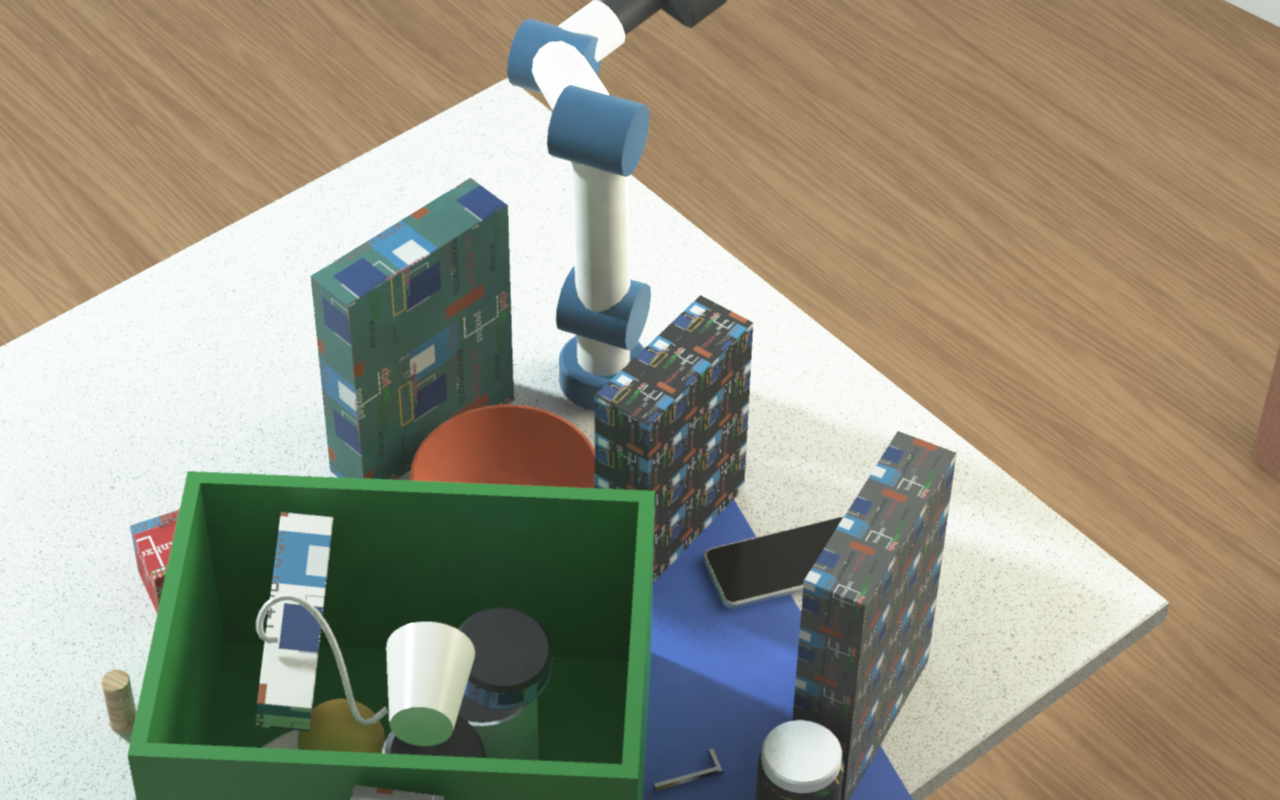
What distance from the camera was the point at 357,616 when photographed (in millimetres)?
2540

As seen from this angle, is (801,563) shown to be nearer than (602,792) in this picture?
No

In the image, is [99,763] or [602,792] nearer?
[602,792]

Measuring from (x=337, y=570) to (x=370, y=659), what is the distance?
11.2 cm

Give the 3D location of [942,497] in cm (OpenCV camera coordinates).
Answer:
(25.4, 8.2, 237.9)

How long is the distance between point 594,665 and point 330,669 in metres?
0.24

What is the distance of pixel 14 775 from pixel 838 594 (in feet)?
2.48

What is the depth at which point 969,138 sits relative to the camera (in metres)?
4.37

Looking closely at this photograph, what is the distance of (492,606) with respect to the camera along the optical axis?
8.268 ft

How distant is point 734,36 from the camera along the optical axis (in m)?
4.53

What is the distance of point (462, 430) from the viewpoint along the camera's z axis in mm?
2708

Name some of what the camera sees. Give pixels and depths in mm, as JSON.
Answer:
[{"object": "hex key", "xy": [694, 775], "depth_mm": 2476}, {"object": "jar", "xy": [800, 764], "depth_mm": 2312}]

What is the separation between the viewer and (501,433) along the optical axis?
2.72m

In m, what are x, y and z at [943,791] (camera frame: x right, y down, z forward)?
(0.377, 0.486, 3.526)

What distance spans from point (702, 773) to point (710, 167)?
1.96m

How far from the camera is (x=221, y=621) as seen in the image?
2.55 m

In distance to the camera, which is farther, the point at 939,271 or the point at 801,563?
the point at 939,271

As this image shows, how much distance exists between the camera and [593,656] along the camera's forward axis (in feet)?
8.42
